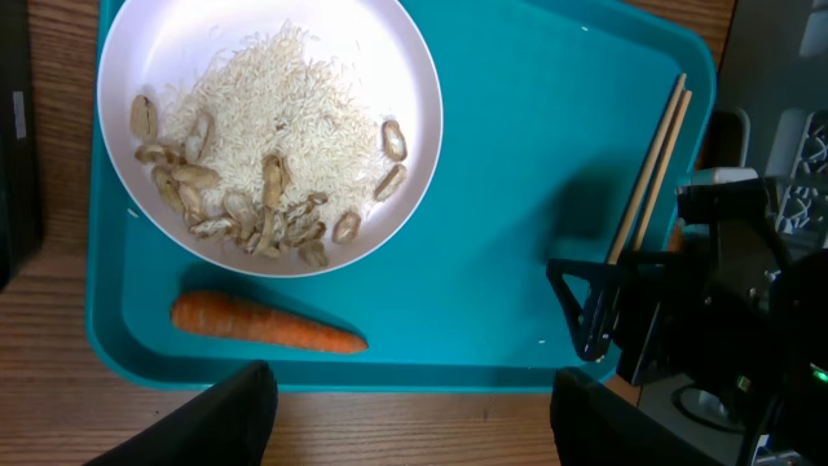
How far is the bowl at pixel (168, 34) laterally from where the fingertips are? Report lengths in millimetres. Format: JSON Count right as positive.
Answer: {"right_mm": -131}
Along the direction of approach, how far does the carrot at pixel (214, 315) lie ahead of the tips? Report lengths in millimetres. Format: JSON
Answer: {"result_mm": 131}
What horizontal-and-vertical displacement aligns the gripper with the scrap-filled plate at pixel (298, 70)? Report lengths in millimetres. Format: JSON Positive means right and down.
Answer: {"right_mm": -68, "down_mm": -51}
